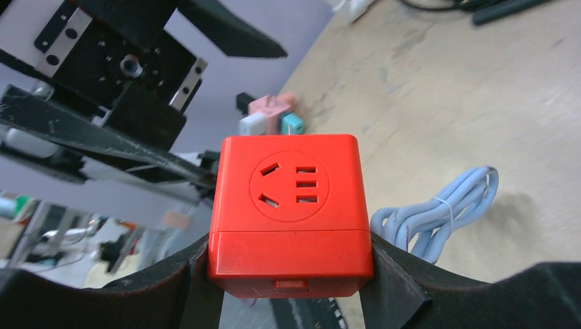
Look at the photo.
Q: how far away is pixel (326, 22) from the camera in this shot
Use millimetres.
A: It's 697 millimetres away.
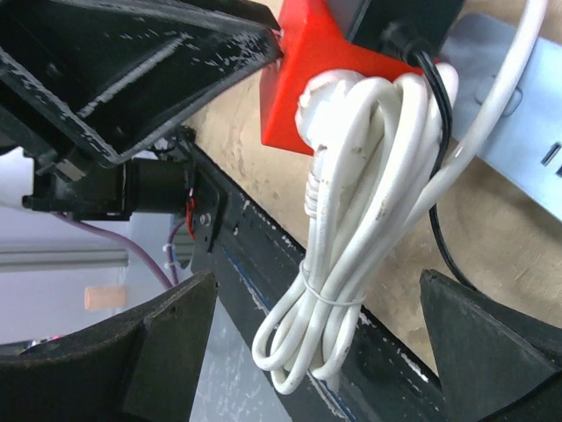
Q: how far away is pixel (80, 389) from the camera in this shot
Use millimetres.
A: It's 69 millimetres away.
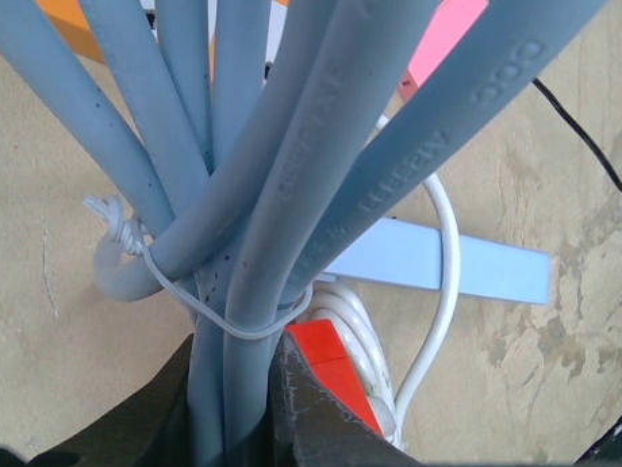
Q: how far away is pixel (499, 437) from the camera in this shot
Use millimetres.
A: It's 350 millimetres away.
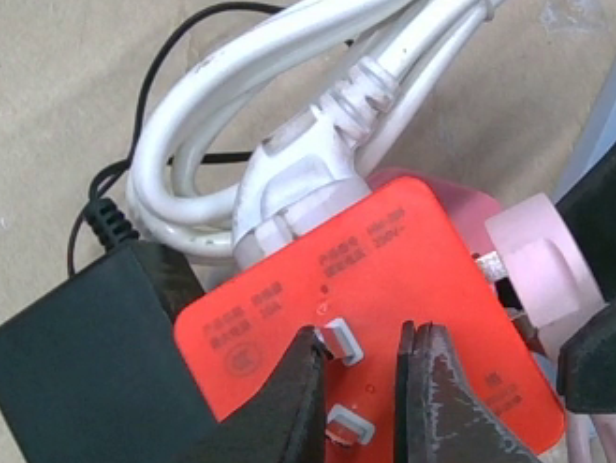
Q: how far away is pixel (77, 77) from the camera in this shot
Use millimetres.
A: It's 277 millimetres away.
